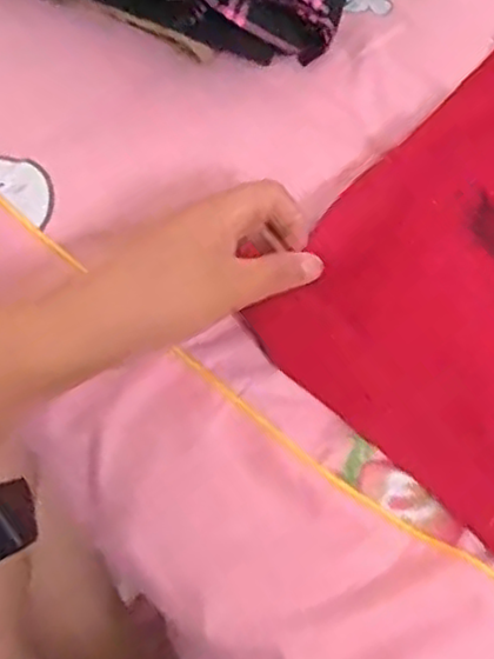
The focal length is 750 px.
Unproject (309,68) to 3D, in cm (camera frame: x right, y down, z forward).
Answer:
(4.1, -17.5, 48.8)

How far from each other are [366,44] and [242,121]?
0.107m

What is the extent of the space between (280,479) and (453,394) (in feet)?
0.322

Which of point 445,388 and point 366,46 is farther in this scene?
point 366,46

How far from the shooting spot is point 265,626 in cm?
37.5

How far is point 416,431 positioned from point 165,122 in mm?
244

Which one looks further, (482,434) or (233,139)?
(233,139)

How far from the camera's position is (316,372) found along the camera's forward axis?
38.4cm

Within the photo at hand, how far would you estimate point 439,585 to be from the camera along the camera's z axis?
35.2cm

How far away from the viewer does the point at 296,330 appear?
37.6 centimetres

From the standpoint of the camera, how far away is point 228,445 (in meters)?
0.396

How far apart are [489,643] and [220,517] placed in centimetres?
13.4

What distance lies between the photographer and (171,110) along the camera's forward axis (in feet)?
1.580

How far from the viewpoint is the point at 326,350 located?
15.04 inches

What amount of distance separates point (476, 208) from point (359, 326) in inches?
4.44

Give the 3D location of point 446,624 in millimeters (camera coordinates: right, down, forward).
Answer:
(87, 125, 343)

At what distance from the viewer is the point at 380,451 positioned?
15.43 inches

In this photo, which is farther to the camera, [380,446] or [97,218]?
[97,218]

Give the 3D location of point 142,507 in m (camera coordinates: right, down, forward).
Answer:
(-0.048, 0.083, 0.398)

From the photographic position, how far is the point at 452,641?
1.116 ft

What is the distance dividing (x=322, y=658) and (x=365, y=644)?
1.9 centimetres
